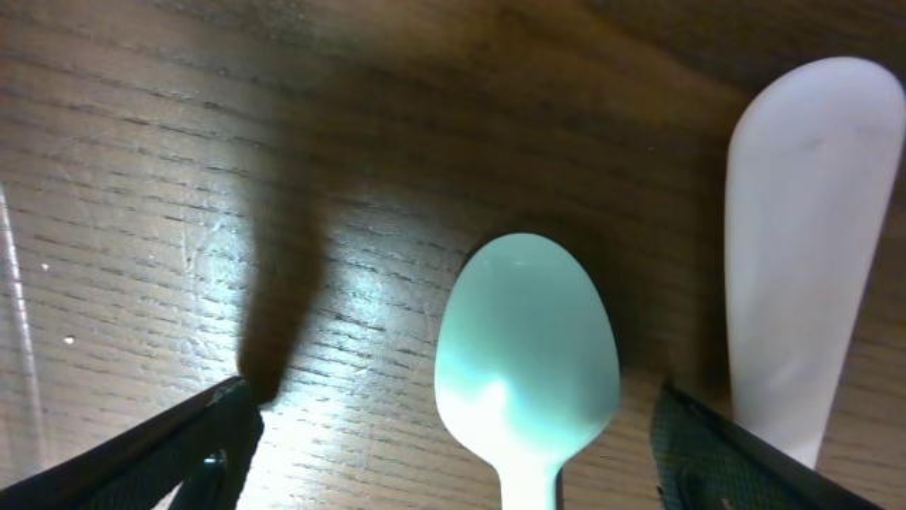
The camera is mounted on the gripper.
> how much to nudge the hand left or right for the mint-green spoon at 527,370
0.5 in to the right
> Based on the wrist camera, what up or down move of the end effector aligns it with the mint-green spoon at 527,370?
0.8 in up
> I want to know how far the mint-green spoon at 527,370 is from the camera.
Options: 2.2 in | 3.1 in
3.1 in
